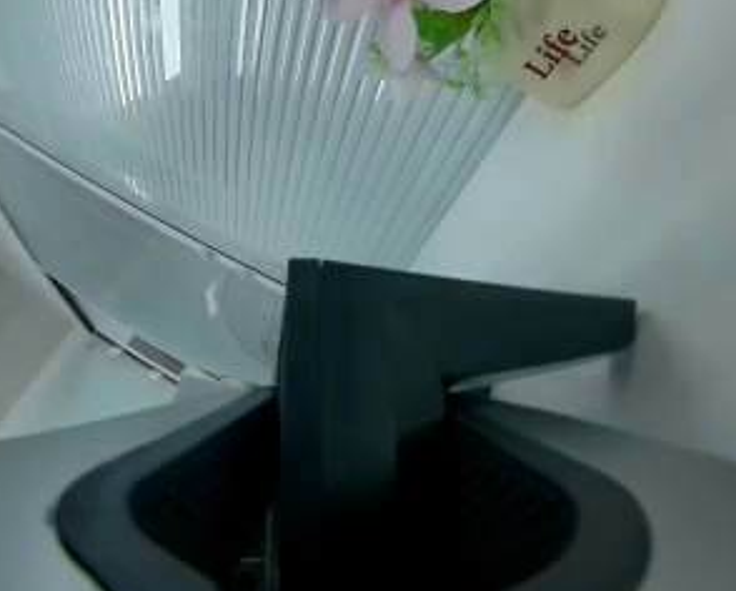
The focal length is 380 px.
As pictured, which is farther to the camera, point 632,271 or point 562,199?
point 562,199

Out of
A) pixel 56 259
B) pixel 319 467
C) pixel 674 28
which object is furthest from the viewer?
pixel 56 259

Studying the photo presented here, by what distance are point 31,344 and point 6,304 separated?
41.0cm

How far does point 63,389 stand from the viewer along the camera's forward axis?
6.873 feet

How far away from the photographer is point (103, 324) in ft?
7.120

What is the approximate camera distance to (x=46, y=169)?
75.8 centimetres

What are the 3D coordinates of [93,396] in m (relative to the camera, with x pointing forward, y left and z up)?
(2.133, 1.738, -0.730)

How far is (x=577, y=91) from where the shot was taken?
0.600 ft

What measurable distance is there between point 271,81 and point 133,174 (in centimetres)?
42.8

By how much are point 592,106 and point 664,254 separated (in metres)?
0.130

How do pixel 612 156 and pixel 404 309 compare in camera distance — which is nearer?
pixel 404 309

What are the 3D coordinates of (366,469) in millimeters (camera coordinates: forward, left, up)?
(90, 0, -42)

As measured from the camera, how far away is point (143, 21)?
1.265ft

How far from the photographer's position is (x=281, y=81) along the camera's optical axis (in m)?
0.417

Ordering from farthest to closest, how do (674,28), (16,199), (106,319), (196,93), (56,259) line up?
(106,319) > (56,259) > (16,199) > (196,93) > (674,28)

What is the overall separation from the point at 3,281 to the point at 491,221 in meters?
3.402

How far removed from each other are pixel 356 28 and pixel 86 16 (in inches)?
18.02

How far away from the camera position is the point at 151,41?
410 mm

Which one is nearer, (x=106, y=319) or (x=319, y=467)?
(x=319, y=467)

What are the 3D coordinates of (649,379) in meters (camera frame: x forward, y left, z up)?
(0.101, -0.084, -0.028)

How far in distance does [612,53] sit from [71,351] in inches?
118.20

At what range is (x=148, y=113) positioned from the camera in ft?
1.707

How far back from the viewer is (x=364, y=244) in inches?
24.08
